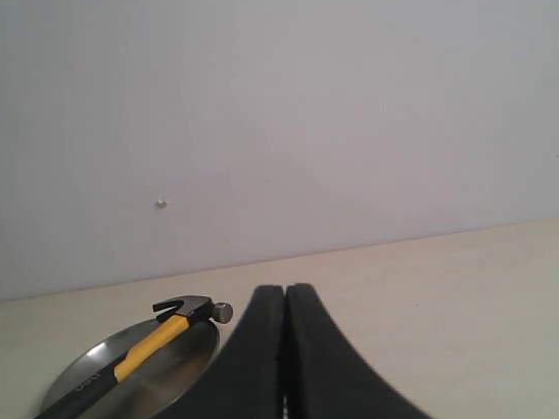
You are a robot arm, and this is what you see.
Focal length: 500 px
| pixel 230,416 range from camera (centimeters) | 7 |
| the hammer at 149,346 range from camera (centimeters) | 53 |
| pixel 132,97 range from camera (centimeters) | 70 |
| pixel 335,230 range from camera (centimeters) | 73 |
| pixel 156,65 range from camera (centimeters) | 67 |
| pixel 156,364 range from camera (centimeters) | 61 |
